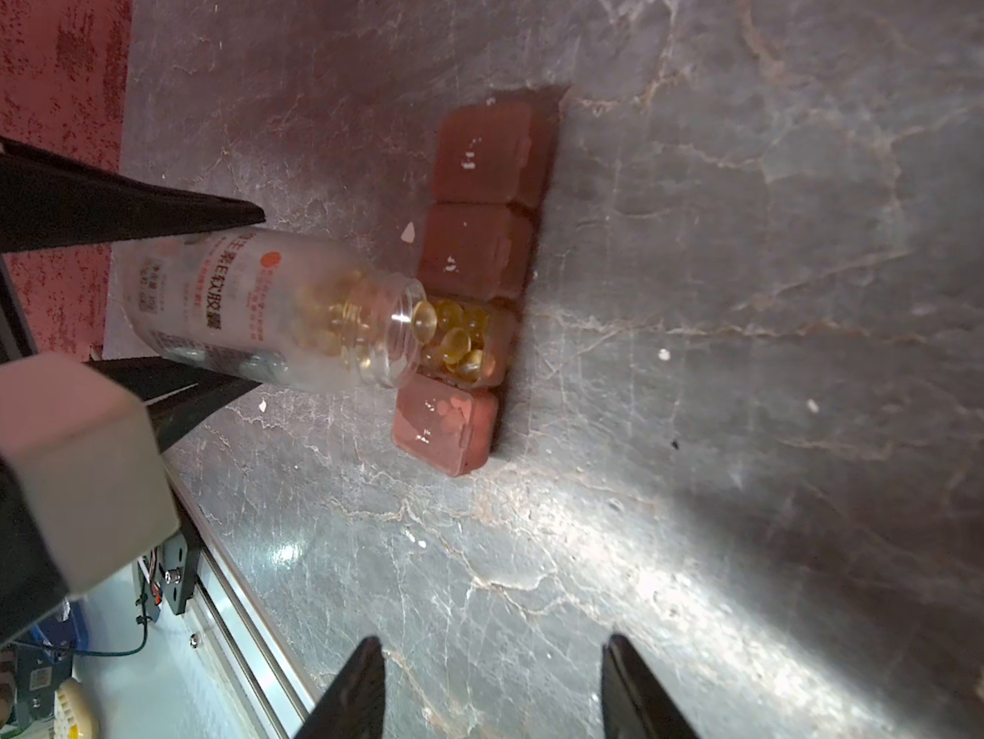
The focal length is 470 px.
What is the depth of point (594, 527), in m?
0.152
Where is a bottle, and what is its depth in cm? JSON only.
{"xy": [260, 303], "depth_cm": 14.2}
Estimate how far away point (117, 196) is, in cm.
13.0
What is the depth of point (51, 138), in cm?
51.4
